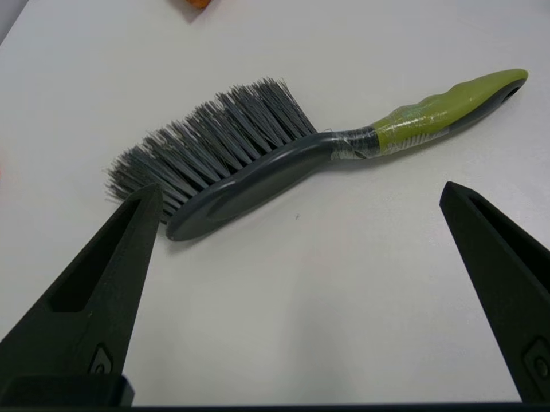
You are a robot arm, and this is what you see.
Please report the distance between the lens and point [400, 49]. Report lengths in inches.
11.6 inches
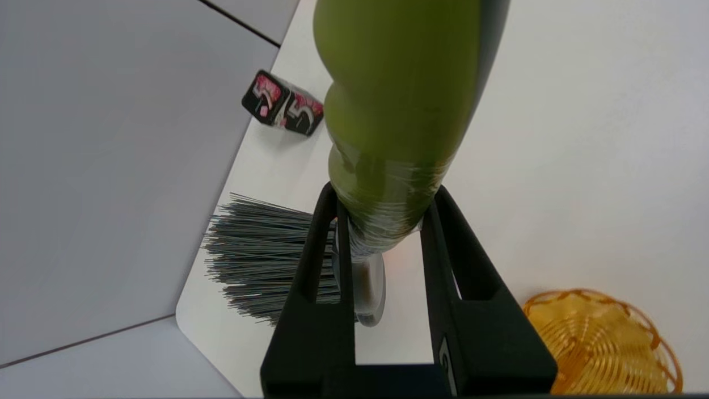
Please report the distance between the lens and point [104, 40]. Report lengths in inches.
12.9 inches
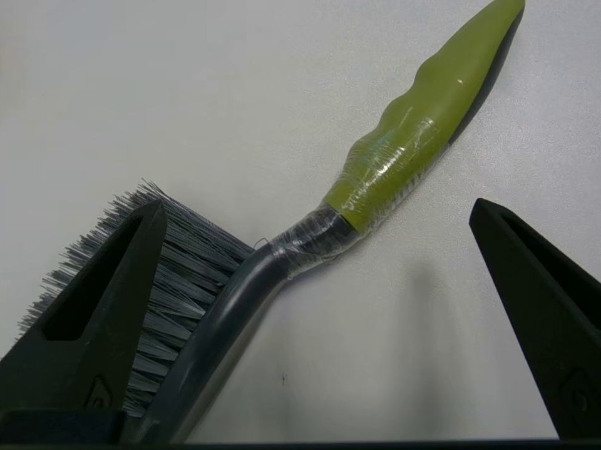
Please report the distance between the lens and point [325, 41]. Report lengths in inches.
7.4 inches
